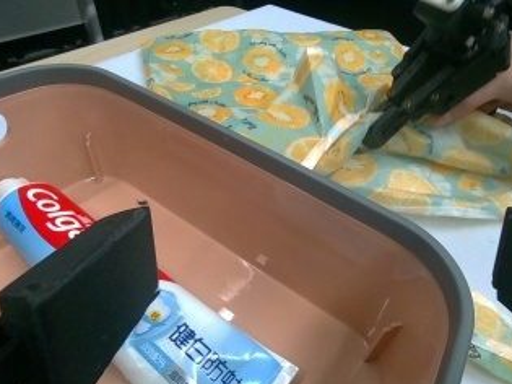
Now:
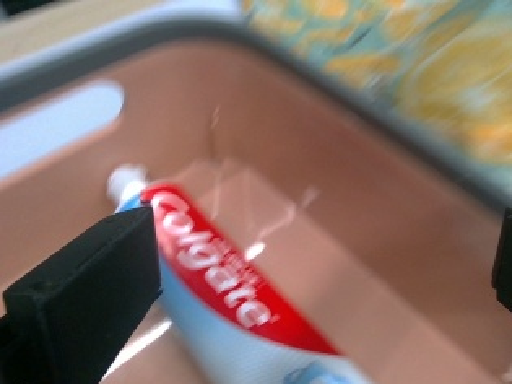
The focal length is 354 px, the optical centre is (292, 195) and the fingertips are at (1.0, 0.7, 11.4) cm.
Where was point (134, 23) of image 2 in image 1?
[14, 74]
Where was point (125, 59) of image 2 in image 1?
[6, 97]
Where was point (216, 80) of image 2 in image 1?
[86, 112]
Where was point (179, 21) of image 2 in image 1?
[54, 70]
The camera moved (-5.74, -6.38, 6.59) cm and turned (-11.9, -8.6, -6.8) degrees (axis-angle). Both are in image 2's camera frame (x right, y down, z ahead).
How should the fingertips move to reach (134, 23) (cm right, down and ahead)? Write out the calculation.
Same point in image 1: (14, 74)
Lens distortion: small
Without the rotation = (14, 74) rotated by (11.9, 8.6, 6.8) degrees = (88, -29)
Disparity in y = -29 - 23 = -52 px
Pixels from centre = -29 - 195 = -224 px
Depth = (focal length · move down - pixels from centre · move ahead) / disparity = (354 · (-6.38) - (-224) · 6.59) / (-52) = (-2258.52 - (-1476.16)) / (-52) = -782.36 / (-52) = 15.0 cm
Right of the camera ≈ -6.8 cm
Down from the camera ≈ -7.4 cm
Offset = (right, down, depth) - fingertips = (-6.8, -7.4, 15.0) - (1.0, 0.7, 11.4) = (-7.8, -8.1, 3.6) cm
Between the fingers? no
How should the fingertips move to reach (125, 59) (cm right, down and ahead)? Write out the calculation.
Same point in image 1: (6, 97)
Lens distortion: small
Without the rotation = (6, 97) rotated by (11.9, 8.6, 6.8) degrees = (82, -4)
Disparity in y = -4 - 59 = -63 px
Pixels from centre = -4 - 195 = -199 px
Depth = (focal length · move down - pixels from centre · move ahead) / disparity = (354 · (-6.38) - (-199) · 6.59) / (-63) = (-2258.52 - (-1311.41)) / (-63) = -947.11 / (-63) = 15.0 cm
Right of the camera = (x - centre x) · depth / focal length = (125 - 292) · 15.0 / 354 = -7.1 cm
Down from the camera = (y - centre y) · depth / focal length = (59 - 195) · 15.0 / 354 = -5.8 cm
Offset = (right, down, depth) - fingertips = (-7.1, -5.8, 15.0) - (1.0, 0.7, 11.4) = (-8.1, -6.5, 3.6) cm
Between the fingers? no
